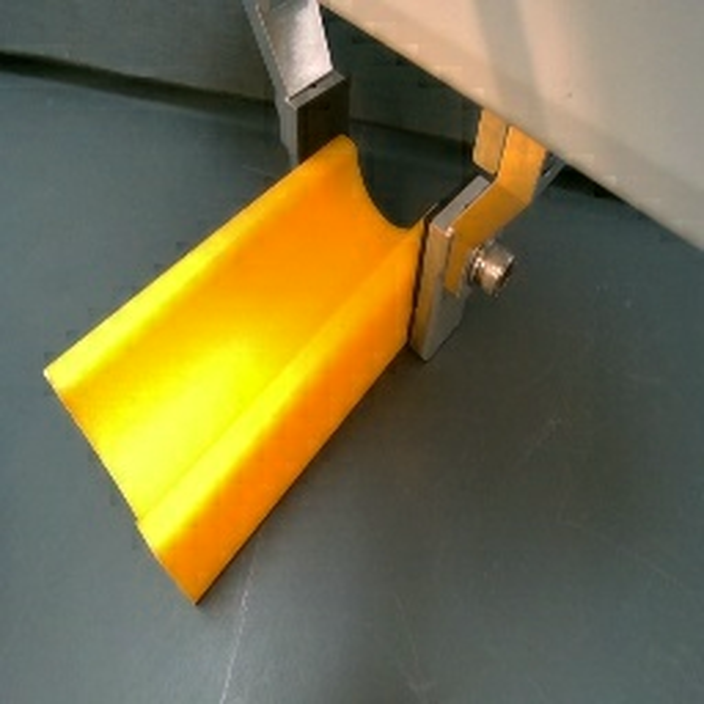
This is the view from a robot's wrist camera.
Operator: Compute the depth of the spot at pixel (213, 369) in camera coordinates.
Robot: around 101 millimeters
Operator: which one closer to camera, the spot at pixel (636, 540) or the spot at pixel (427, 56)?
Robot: the spot at pixel (427, 56)
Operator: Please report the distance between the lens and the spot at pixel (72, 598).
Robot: around 102 millimeters
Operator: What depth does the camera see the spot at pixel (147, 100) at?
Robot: around 202 millimeters
